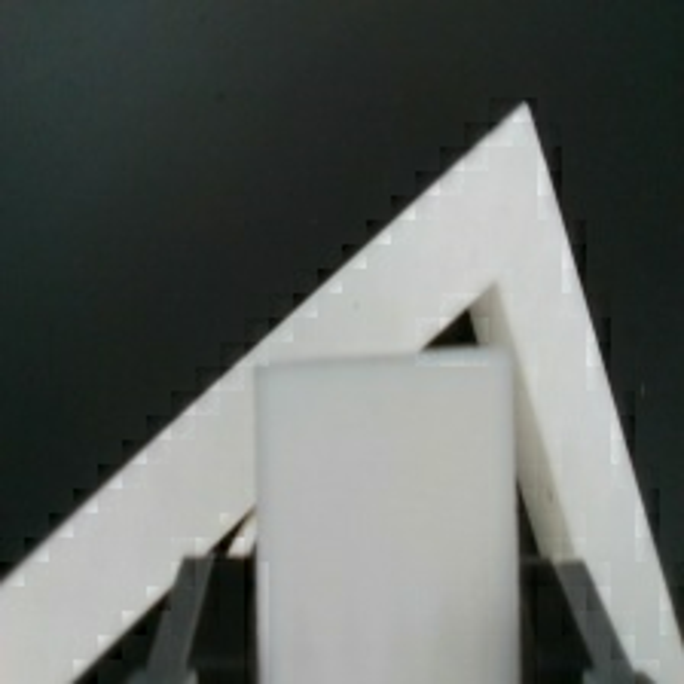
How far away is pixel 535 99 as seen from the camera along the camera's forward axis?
161mm

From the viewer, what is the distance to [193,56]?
152 mm

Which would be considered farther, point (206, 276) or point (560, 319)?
point (206, 276)

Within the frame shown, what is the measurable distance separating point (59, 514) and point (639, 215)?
196mm

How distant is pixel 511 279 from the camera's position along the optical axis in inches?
5.15

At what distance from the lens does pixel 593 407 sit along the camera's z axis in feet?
0.435

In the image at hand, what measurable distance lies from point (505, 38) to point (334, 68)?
0.186 ft

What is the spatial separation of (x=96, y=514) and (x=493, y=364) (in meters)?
0.100

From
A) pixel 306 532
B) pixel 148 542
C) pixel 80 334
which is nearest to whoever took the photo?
pixel 306 532

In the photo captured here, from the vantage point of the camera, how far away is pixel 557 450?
0.132m

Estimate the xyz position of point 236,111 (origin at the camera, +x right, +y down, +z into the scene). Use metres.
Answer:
(-0.035, -0.040, 0.153)

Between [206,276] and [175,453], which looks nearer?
[175,453]

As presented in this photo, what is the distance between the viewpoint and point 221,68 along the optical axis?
0.501 feet

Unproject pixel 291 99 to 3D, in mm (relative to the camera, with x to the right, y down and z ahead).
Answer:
(-18, -43, 154)

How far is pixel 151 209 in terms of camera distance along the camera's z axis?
0.497ft

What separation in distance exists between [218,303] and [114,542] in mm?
50

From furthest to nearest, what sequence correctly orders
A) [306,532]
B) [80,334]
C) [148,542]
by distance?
[80,334]
[148,542]
[306,532]

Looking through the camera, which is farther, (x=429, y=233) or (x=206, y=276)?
(x=206, y=276)

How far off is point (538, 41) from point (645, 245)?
0.053 metres

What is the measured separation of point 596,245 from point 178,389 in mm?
140

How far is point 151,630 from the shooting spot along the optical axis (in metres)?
0.145

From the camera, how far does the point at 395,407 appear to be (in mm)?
77

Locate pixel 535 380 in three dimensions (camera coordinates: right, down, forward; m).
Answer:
(0.051, 0.007, 0.131)
